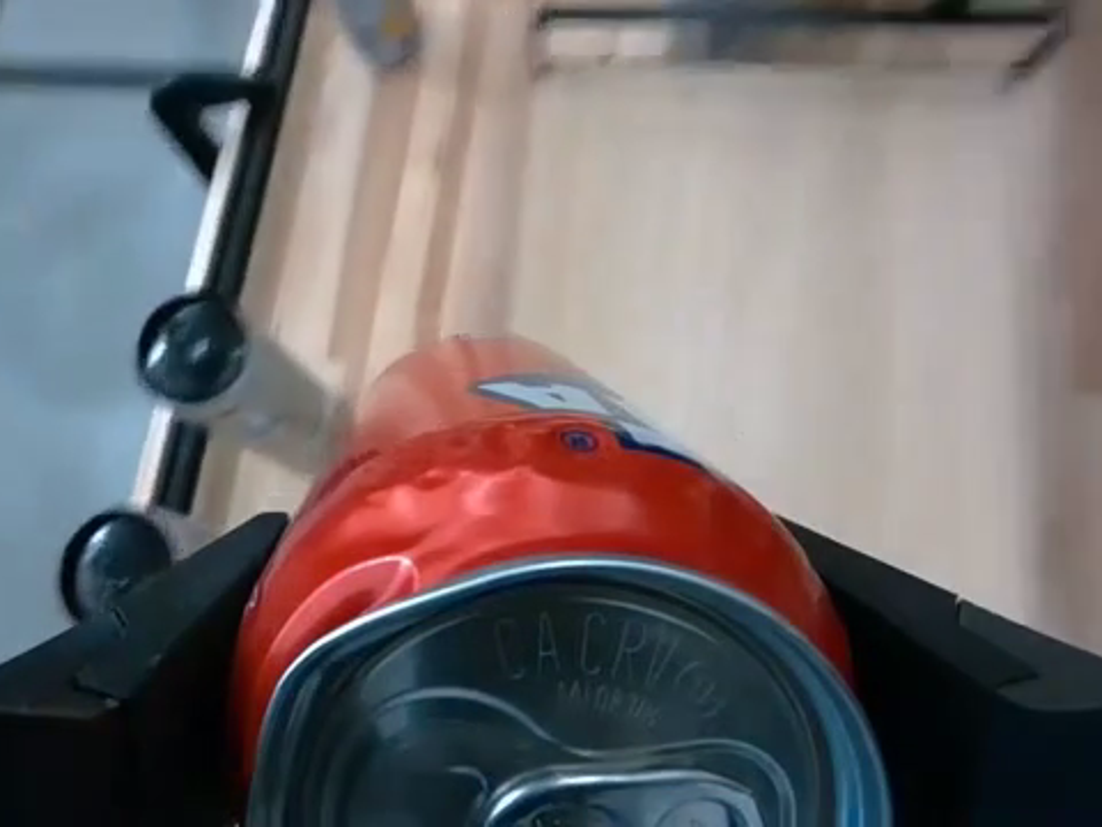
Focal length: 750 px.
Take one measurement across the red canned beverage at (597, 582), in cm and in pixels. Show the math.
True size ≈ 5.4 cm
Opposite edges: (262, 582), (820, 582)
Size in pixels = 820 − 262 = 558 px
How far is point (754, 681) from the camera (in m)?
0.063
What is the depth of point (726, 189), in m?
0.316
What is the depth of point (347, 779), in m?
0.064
